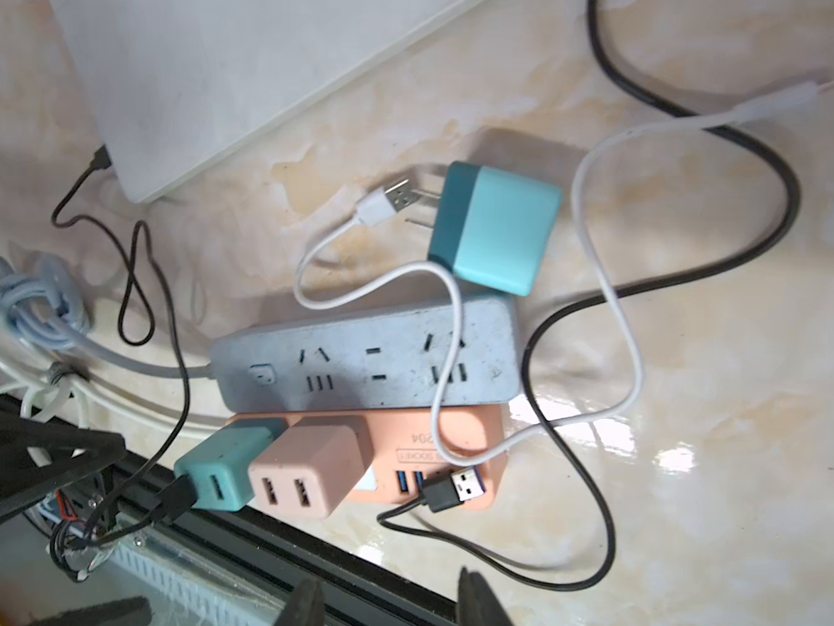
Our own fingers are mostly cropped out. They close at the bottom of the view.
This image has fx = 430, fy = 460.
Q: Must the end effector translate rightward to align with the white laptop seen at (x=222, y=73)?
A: No
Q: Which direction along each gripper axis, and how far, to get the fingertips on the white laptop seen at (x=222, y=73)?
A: Left 8.5 centimeters; up 11.3 centimeters; forward 18.4 centimeters
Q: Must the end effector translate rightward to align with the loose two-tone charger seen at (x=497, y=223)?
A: Yes
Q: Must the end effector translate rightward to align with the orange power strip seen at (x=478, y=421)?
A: Yes
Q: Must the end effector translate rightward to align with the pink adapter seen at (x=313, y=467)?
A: No
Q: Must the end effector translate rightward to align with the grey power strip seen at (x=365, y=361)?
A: No
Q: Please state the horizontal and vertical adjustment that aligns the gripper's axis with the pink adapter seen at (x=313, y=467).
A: Left 3.3 centimeters; down 2.9 centimeters
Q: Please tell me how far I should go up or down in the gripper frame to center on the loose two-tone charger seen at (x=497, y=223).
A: Up 5.9 centimeters
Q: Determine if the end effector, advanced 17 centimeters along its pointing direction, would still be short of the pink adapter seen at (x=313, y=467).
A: No
